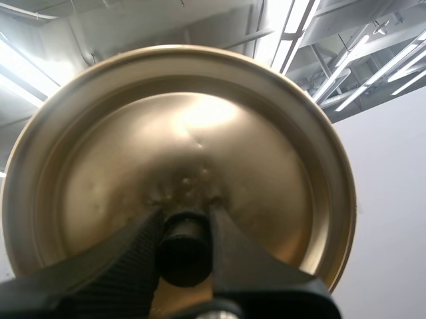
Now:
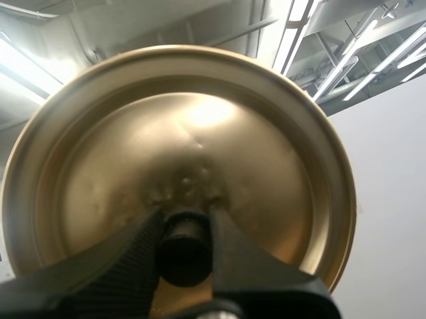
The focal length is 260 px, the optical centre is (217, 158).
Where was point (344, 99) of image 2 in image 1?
[336, 109]
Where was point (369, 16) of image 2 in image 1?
[361, 31]
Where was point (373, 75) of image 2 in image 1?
[365, 87]
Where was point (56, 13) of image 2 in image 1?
[55, 15]
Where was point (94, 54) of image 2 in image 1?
[92, 57]
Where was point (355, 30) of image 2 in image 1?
[348, 43]
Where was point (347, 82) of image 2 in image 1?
[339, 93]
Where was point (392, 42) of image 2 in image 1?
[383, 56]
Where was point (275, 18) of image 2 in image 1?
[271, 30]
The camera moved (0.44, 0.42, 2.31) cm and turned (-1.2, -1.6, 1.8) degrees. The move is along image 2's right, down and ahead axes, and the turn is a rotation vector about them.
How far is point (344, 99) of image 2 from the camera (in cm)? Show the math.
Same point in image 1: (336, 109)
Lens distortion: small
Without the rotation = (336, 109) rotated by (1.2, 1.6, -1.8) degrees = (344, 99)
Disparity in x = 344 - 344 = 0 px, too small to triangulate
Estimated depth: about 431.4 cm
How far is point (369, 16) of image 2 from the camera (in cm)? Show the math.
Same point in image 1: (361, 31)
Lens distortion: small
Without the rotation = (361, 31) rotated by (1.2, 1.6, -1.8) degrees = (368, 17)
Disparity in x = 368 - 369 = -1 px, too small to triangulate
Estimated depth: about 282.3 cm
